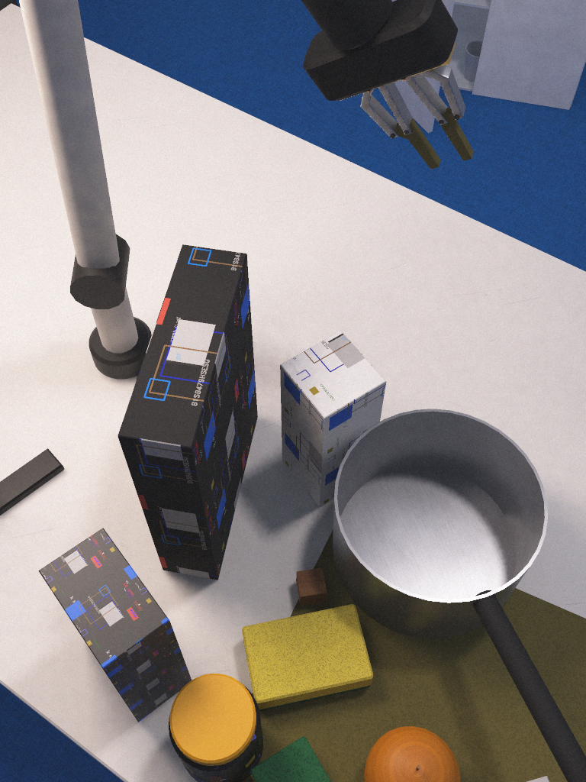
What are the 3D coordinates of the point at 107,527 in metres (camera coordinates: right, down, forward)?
(-0.197, 0.145, 0.935)

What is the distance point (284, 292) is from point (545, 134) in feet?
4.710

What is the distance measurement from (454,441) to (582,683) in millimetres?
264

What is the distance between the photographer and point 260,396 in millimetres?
1024

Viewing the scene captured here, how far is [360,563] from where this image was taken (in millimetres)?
793

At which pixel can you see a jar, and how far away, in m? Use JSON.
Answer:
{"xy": [217, 728], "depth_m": 0.715}

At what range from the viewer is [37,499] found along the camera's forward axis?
3.126ft

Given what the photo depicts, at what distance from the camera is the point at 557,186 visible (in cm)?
216.1

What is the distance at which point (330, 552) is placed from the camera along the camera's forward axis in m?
0.918

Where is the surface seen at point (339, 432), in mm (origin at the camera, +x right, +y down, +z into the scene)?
(44, 39, 831)

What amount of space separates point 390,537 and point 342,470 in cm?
11.8

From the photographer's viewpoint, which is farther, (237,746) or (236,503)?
(236,503)

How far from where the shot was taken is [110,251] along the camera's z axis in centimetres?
88.1

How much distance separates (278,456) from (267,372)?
114 millimetres

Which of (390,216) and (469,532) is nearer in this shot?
(469,532)

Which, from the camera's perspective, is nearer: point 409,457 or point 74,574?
point 74,574

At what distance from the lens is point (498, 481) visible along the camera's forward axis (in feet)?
3.008

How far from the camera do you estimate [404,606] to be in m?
0.803
